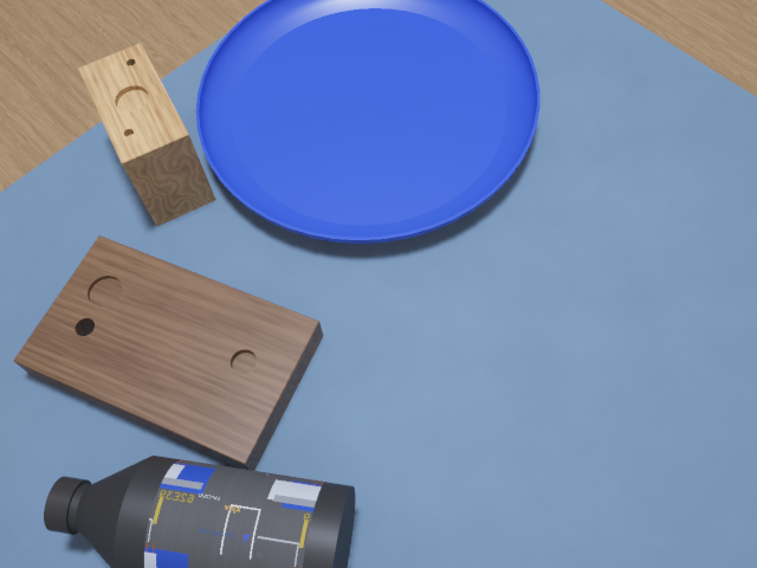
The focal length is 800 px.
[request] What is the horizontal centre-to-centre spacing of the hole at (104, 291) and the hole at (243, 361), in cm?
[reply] 10.8cm
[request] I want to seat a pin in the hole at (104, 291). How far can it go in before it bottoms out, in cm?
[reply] 0.4cm
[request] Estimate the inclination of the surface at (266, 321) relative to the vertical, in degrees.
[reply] 90 degrees
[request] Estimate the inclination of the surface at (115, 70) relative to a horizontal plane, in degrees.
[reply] 0 degrees
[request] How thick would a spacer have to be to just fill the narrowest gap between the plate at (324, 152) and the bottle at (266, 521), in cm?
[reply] 16.2cm
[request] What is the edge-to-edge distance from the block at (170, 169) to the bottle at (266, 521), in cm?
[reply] 18.0cm
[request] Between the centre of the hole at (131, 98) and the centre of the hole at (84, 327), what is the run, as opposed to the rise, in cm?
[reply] 14.3cm
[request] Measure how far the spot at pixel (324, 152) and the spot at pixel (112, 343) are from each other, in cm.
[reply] 20.3cm
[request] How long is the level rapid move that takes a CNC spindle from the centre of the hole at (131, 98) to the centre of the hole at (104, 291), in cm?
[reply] 11.7cm
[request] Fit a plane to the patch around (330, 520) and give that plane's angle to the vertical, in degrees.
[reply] 75 degrees
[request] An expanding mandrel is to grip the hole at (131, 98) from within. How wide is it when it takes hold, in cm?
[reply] 2.2cm
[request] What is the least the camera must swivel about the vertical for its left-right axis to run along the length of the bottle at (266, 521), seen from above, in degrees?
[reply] 9 degrees
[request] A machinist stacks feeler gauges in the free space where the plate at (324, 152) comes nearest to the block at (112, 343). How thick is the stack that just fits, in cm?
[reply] 5.4cm
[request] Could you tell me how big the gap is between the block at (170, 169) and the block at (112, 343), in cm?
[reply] 3.0cm
